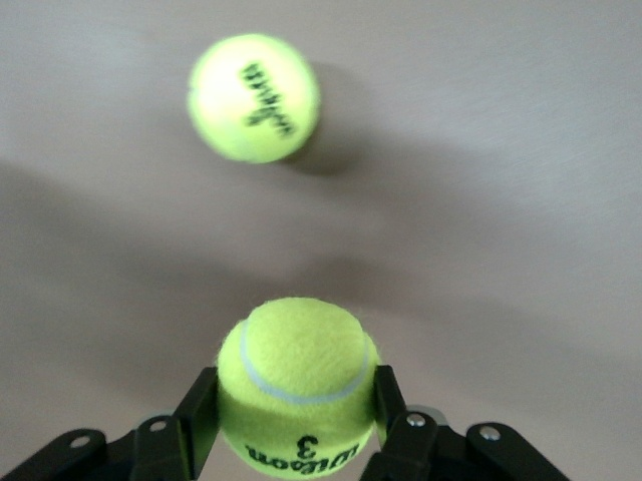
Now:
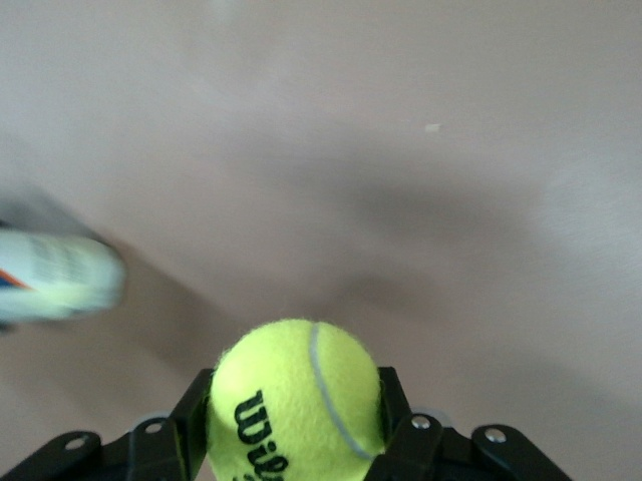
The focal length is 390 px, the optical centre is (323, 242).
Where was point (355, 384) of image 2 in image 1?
moved
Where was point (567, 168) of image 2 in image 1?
out of view
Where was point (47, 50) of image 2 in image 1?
out of view
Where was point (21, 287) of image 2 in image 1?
out of view
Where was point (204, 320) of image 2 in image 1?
out of view
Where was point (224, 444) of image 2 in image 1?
moved
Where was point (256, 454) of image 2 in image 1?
moved
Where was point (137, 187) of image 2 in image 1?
out of view
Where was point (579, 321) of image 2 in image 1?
[215, 34]
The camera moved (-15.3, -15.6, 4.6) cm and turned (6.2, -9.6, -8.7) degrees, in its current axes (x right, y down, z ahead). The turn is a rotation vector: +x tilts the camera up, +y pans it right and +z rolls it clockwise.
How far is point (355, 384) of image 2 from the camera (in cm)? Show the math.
Same point in image 1: it moved, so can't triangulate
Depth: about 12.2 cm
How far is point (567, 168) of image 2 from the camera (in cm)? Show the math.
Same point in image 1: out of view, so can't triangulate
Depth: about 21.6 cm
